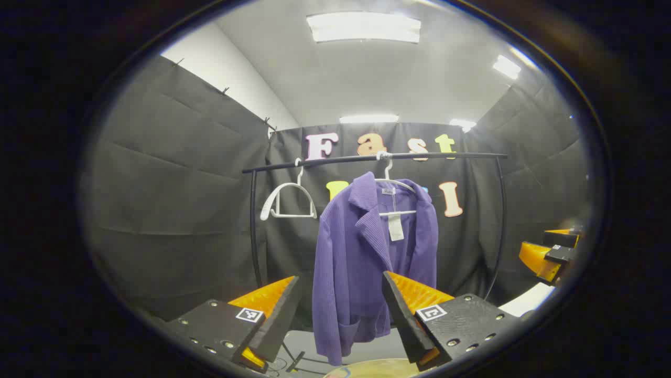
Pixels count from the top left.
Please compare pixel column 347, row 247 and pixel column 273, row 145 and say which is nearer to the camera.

pixel column 347, row 247

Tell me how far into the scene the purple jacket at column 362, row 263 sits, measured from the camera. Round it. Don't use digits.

thirty-five centimetres

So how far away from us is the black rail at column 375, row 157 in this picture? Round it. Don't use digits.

forty-seven centimetres

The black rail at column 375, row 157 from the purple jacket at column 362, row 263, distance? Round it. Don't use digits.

thirty-two centimetres

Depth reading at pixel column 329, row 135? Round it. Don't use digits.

one hundred thirty-six centimetres

